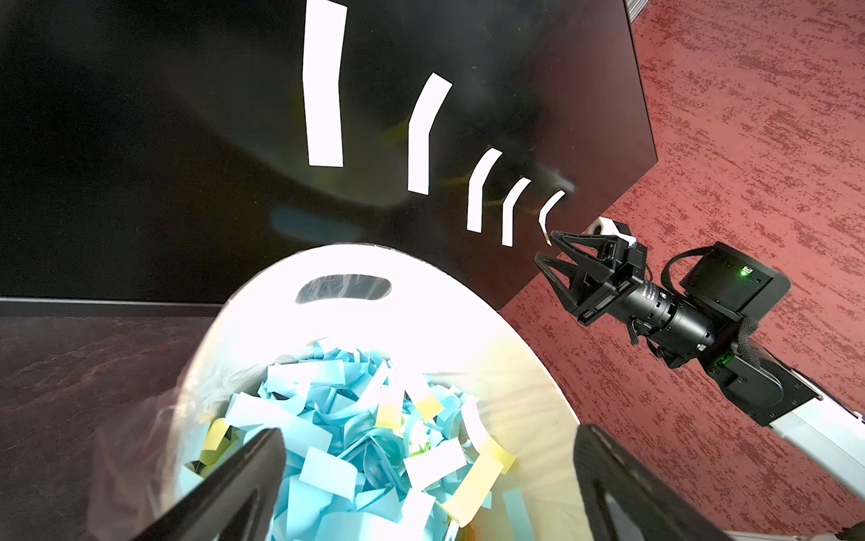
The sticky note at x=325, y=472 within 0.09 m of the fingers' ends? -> no
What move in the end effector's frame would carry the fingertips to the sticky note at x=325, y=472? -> left 0.063 m, down 0.097 m and forward 0.049 m
